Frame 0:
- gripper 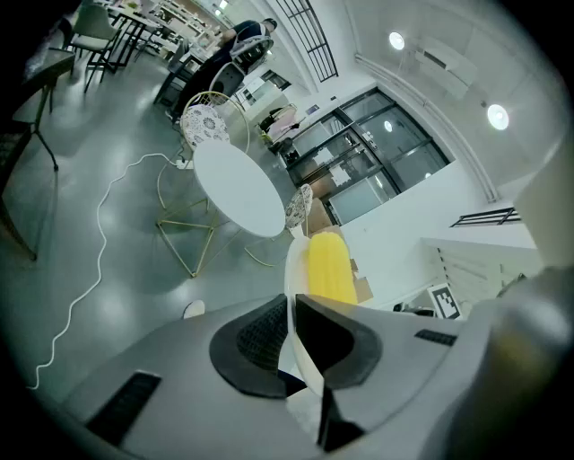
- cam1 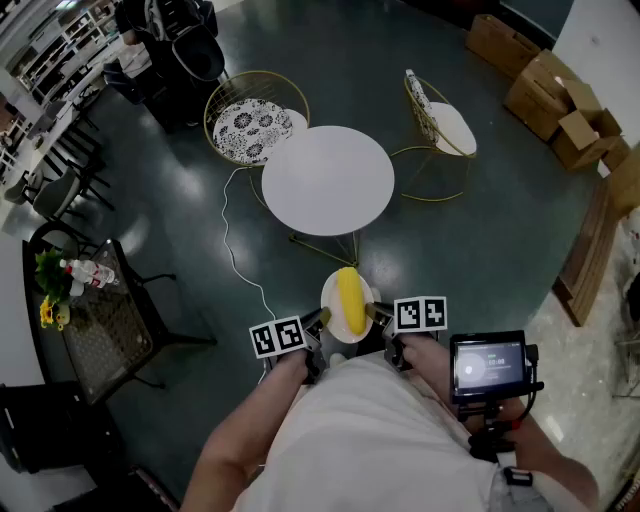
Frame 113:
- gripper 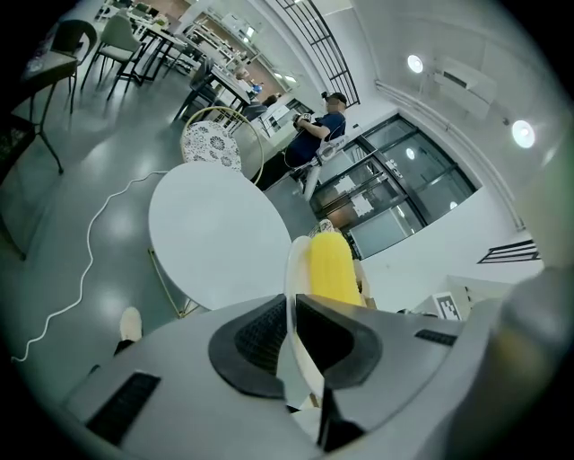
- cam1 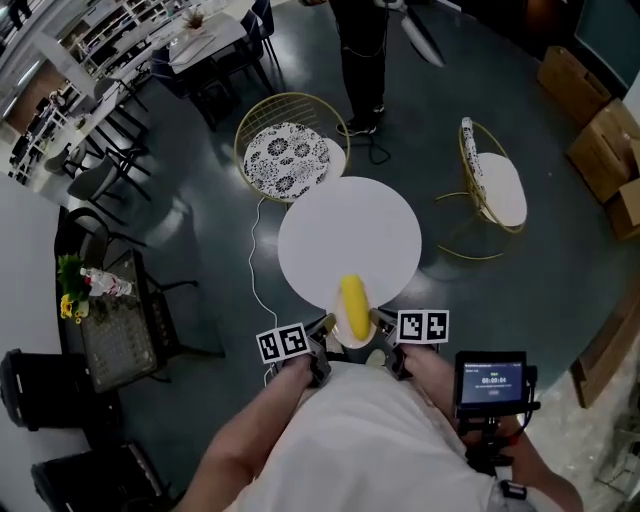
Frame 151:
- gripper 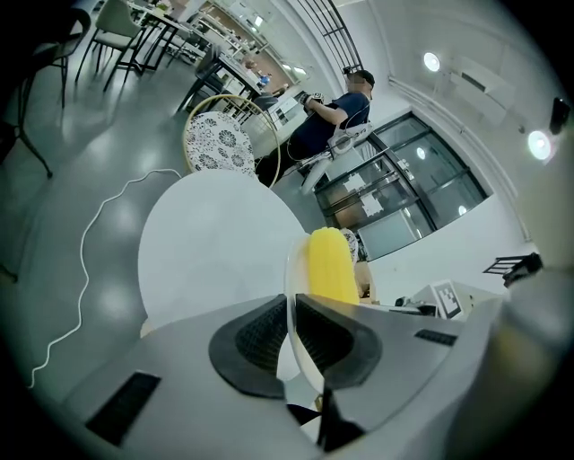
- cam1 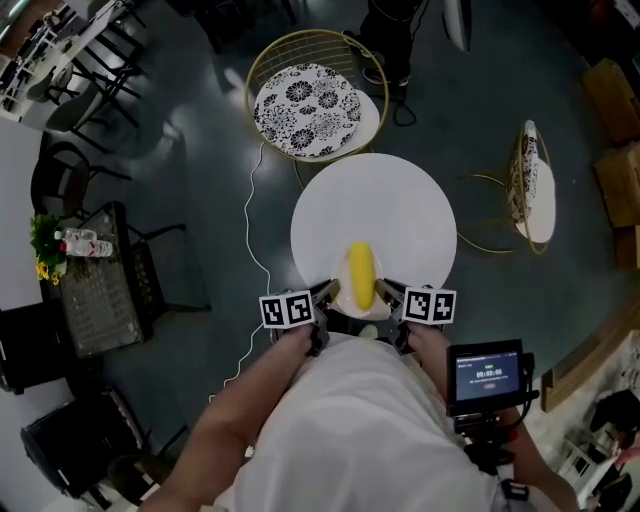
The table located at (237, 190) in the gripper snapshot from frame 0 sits 0.47 meters from the camera.
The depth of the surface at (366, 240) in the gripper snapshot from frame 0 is 3.14 meters.
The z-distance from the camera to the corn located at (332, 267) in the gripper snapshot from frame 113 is 0.14 meters.
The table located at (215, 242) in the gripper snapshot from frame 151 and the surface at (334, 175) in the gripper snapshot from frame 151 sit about 4.51 meters from each other.
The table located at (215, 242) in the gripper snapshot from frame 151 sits 0.21 meters from the camera.
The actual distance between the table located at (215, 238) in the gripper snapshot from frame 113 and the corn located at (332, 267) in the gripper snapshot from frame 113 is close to 0.27 meters.
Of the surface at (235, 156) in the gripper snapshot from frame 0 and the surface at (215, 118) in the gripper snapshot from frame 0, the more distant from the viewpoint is the surface at (215, 118) in the gripper snapshot from frame 0.
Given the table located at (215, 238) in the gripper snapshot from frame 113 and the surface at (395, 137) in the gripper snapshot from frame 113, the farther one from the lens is the surface at (395, 137) in the gripper snapshot from frame 113.
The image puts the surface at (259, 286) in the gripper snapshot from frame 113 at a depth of 0.33 meters.
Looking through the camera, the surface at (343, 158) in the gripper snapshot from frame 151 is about 3.99 meters away.
